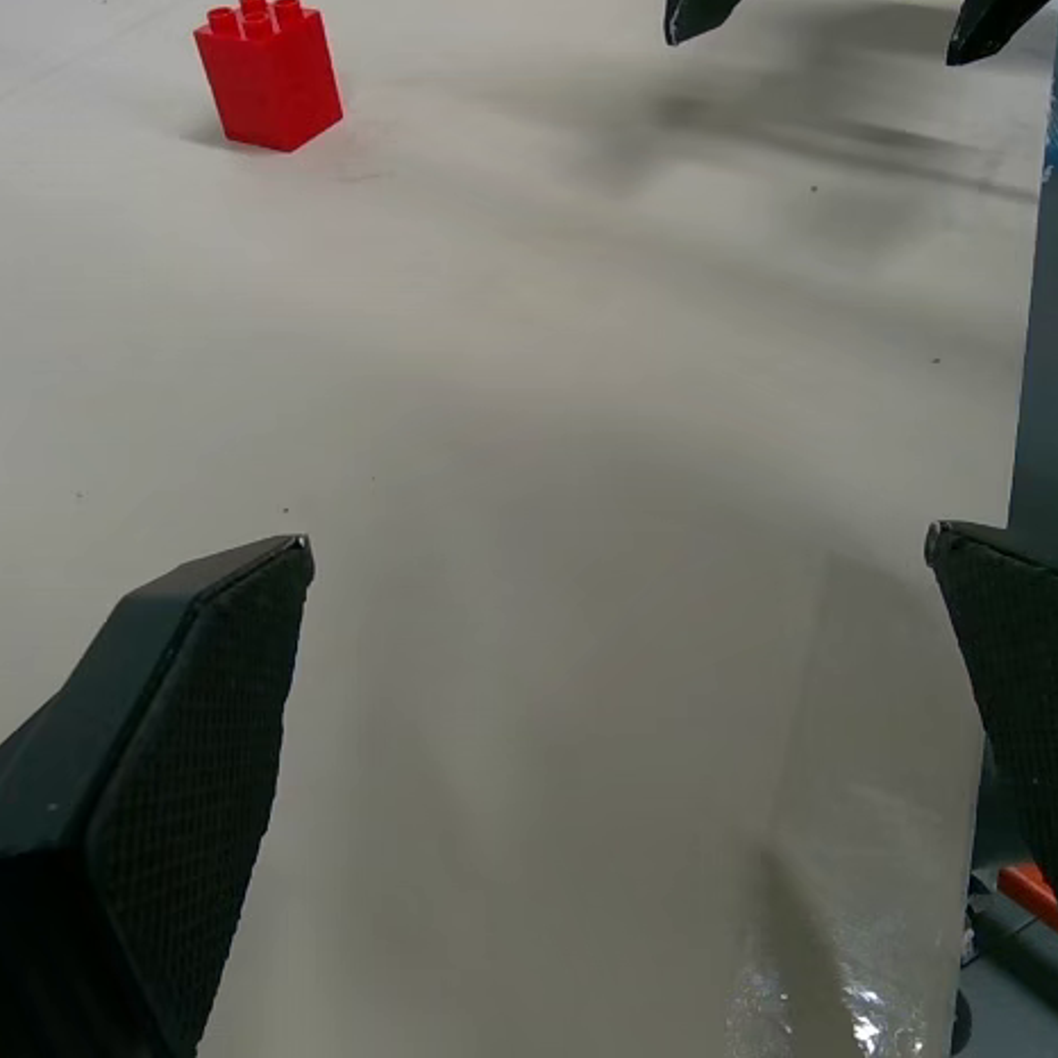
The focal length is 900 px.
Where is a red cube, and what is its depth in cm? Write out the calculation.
Pixel: (269, 69)
Edge pixels: (212, 89), (329, 53)
Size in pixels = √((329 - 212)² + (89 - 53)²) = 122 px
Physical size ≈ 4.2 cm
Depth = focal length × physical size / size in pixels = 900 × 4.2 / 122 = 31.0 cm
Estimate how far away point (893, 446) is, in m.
0.199
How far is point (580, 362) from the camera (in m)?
0.224
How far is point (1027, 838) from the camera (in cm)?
8.2
